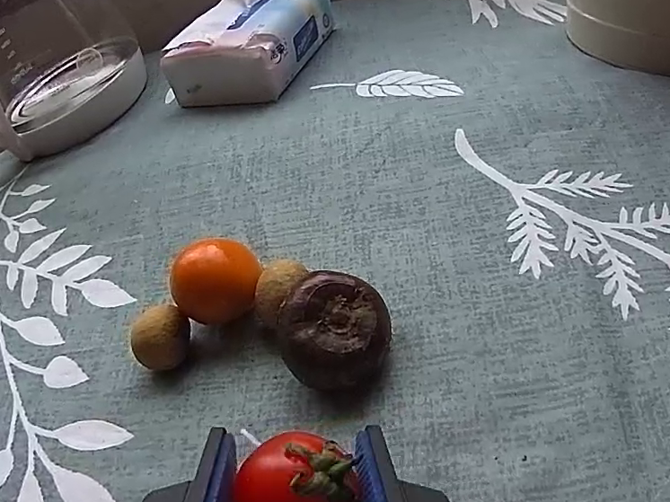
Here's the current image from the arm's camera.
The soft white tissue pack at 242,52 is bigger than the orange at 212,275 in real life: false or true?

true

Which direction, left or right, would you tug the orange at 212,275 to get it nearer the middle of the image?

right

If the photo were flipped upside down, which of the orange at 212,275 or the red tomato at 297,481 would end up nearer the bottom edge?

the orange

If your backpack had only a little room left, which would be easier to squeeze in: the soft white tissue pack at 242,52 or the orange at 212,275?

the orange

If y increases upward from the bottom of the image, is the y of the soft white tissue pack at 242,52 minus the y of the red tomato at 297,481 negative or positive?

positive

